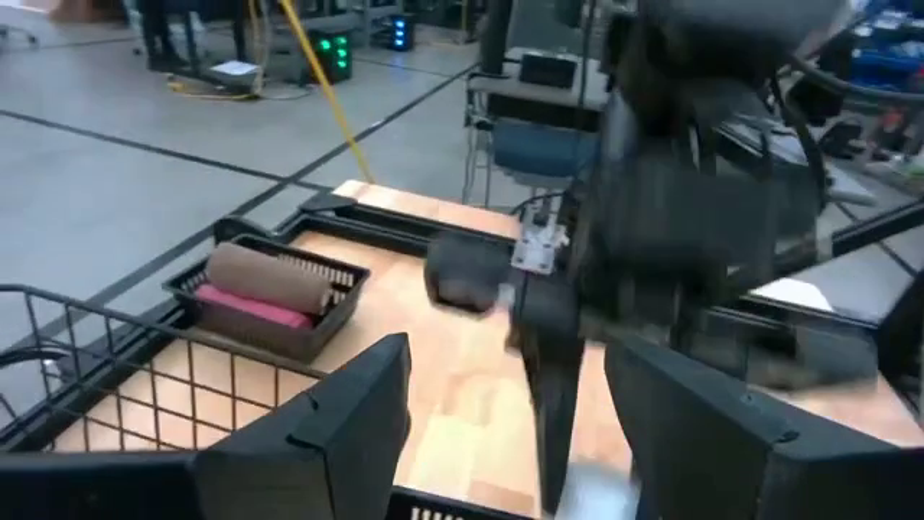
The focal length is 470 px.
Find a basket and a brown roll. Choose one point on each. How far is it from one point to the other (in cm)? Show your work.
Basket: pixel (296, 344), depth ≈ 41.5 cm
Brown roll: pixel (251, 275), depth ≈ 41.8 cm
Difference across the image ≈ 7.4 cm
Depth difference = 41.8 − 41.5 = 0.3 cm
Total distance = √(difference across the image² + depth difference²) = √(7.4² + 0.3²) = 7.4 cm
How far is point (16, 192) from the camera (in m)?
2.303
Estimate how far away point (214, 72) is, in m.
3.845
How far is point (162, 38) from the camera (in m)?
4.194
